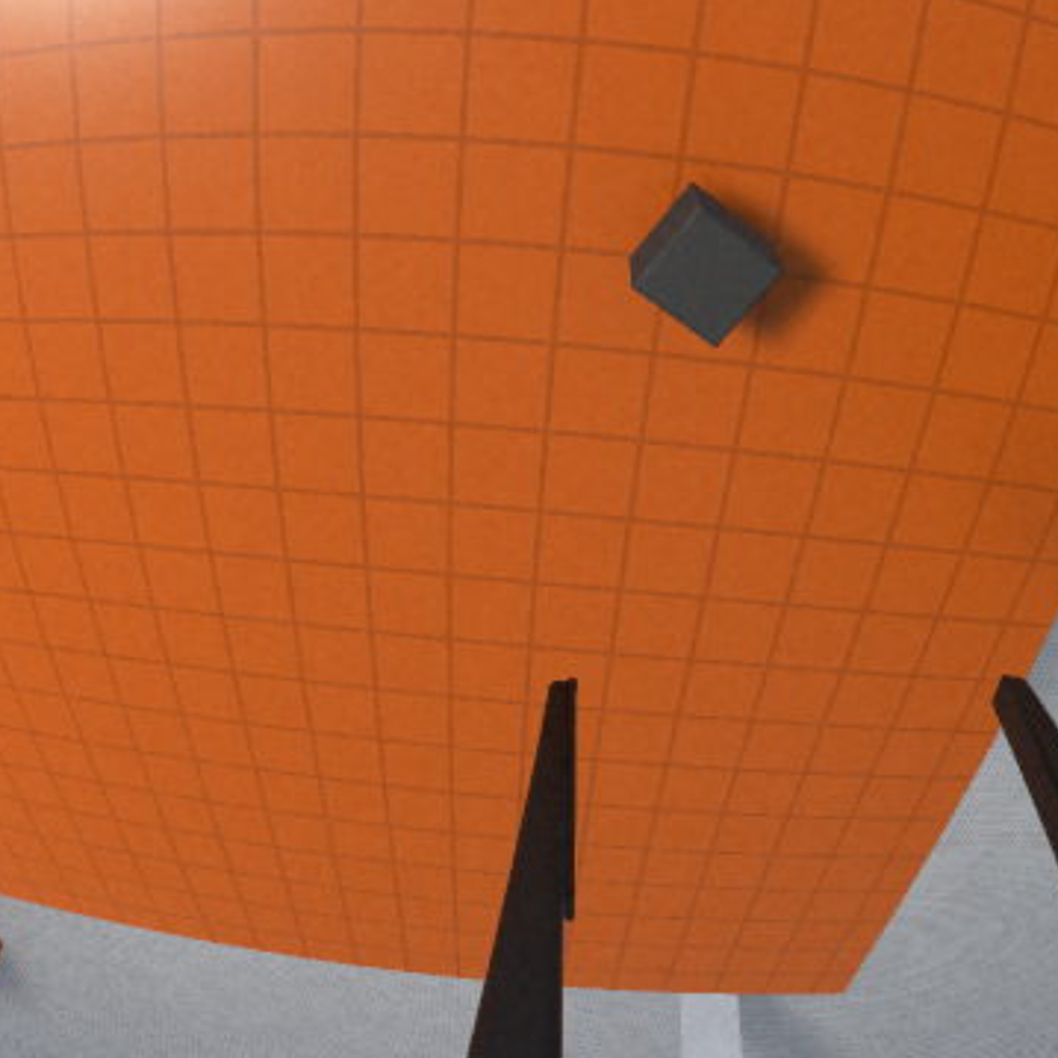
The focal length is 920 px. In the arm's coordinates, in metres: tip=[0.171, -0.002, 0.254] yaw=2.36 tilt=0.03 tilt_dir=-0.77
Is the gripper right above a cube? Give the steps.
Cube: pixel (705, 266)
Spot straight below the gripper: (704, 292)
Offset right in the image ≈ 0.000 m
Offset up in the image ≈ 0.008 m
Image right, in the arm's axes = (cos(yaw), sin(yaw)) = (cos(2.36), sin(2.36)) = (-0.710, 0.704)
Image up, in the arm's axes = (-sin(yaw), cos(yaw)) = (-0.704, -0.710)
Move = offset right * image right + offset up * image up = 0.000 * (-0.710, 0.704) + 0.008 * (-0.704, -0.710) = (-0.006, -0.006) m
Target = tip + move = (0.171, -0.002) + (-0.006, -0.006) = (0.165, -0.008) m
Distance to move = sqrt((-0.006)^2 + (-0.006)^2) = 0.008 m
Lined up (within 0.02 m)? 0.008 < 0.02, so yes
